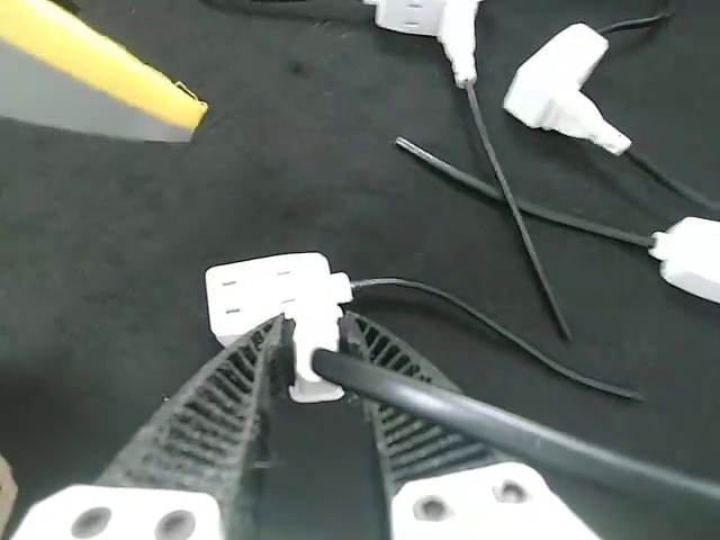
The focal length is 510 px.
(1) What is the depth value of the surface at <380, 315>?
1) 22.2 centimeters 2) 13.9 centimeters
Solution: 1
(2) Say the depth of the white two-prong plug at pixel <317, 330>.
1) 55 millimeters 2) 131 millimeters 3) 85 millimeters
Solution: 2
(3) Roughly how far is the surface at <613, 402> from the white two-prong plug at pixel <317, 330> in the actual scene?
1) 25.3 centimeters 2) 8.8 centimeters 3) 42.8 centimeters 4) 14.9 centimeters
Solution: 4
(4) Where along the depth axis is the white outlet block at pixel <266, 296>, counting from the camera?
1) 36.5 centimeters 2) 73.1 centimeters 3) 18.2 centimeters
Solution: 3
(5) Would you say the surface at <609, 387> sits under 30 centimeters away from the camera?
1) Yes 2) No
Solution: 1
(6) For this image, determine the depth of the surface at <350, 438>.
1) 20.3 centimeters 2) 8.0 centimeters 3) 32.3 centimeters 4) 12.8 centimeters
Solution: 1
